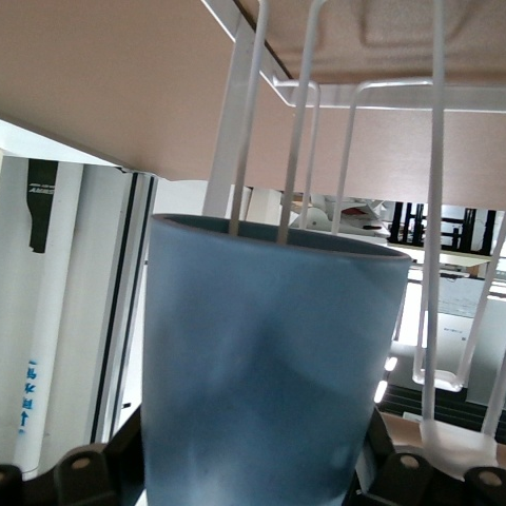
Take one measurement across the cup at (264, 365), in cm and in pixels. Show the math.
Real size ≈ 6.2 cm
Endpoints: (144, 358), (381, 373)
Size in pixels = √((381 - 144)² + (373 - 358)²) = 237 px
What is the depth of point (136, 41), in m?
0.220
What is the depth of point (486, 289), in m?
0.215
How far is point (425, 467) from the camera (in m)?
0.107
